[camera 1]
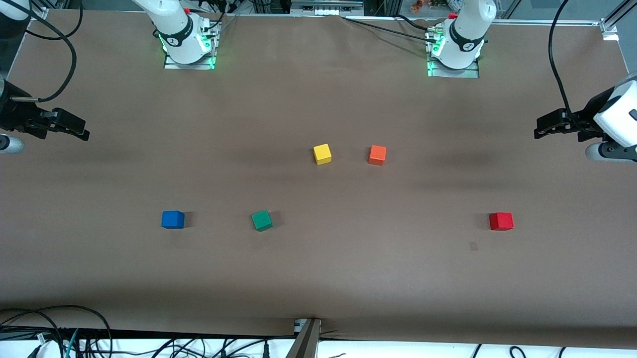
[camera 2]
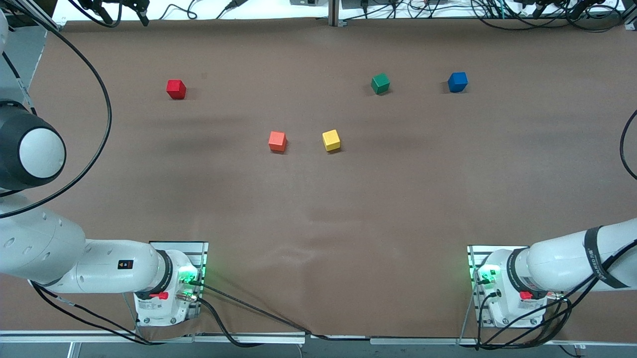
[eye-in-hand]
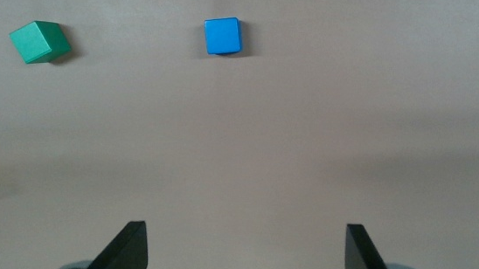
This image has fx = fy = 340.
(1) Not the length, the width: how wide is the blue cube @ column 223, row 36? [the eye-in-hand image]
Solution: 5.4 cm
